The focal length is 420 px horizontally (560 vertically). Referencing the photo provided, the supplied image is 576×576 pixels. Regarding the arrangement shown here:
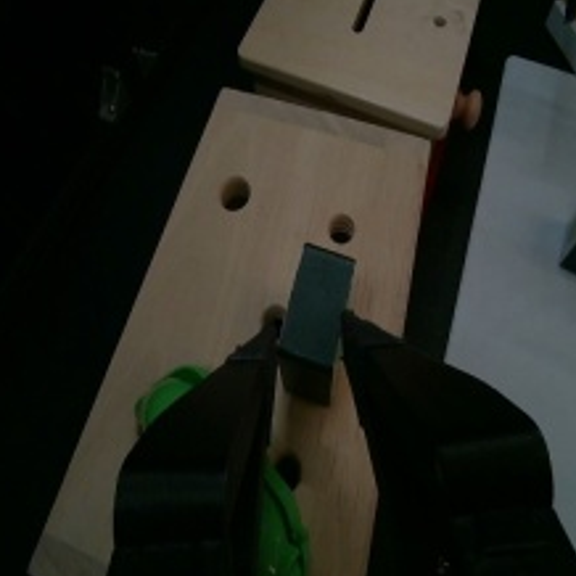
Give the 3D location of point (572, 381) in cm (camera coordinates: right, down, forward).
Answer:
(20.3, 5.0, 28.8)

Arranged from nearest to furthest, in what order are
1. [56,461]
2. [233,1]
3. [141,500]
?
1. [141,500]
2. [56,461]
3. [233,1]

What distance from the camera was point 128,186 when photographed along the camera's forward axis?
374mm

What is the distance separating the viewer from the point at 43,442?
1.000 feet

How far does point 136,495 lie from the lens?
0.234ft

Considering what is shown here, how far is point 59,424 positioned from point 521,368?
33.9 cm

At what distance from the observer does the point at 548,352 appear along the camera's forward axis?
0.974 feet

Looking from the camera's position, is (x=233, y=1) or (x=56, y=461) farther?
(x=233, y=1)

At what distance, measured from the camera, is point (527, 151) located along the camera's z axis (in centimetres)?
35.3

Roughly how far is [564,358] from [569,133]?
164 mm

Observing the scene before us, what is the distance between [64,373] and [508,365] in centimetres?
33.2

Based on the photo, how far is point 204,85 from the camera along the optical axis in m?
0.407

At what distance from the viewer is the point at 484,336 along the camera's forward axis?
0.305 metres

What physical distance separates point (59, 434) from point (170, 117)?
0.228m

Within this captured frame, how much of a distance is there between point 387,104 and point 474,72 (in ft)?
0.599

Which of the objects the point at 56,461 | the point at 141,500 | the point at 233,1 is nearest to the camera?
the point at 141,500

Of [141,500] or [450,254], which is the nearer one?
[141,500]

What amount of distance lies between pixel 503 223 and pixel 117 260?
1.053 ft

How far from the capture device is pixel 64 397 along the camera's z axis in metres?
0.315

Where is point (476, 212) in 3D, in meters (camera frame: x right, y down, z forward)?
(0.157, -0.047, 0.336)

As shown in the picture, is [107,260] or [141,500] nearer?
[141,500]

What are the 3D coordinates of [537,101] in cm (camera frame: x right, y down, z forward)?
(23.2, -13.0, 37.0)

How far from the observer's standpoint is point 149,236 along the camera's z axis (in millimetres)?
355
